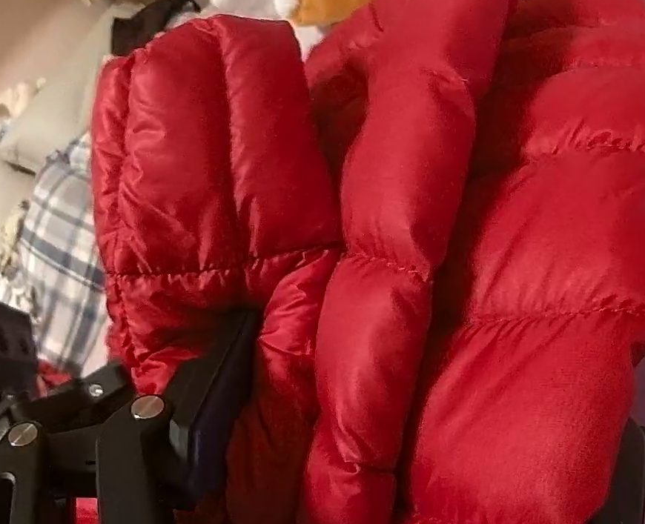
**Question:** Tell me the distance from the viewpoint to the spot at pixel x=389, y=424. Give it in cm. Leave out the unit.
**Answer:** 7.9

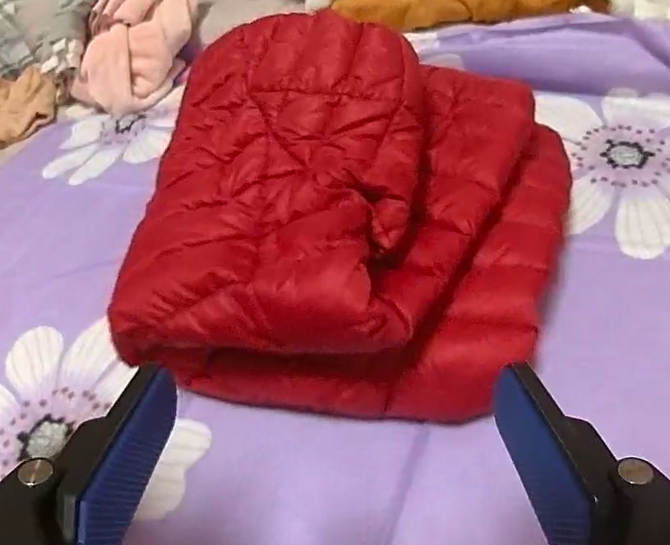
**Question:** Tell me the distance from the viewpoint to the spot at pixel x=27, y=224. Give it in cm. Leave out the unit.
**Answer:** 50.5

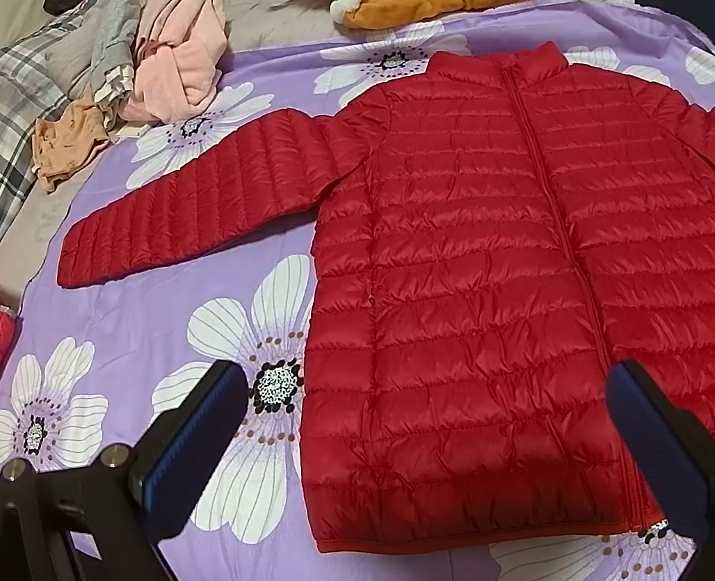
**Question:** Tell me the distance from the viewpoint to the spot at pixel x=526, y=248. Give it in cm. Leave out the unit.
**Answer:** 30.9

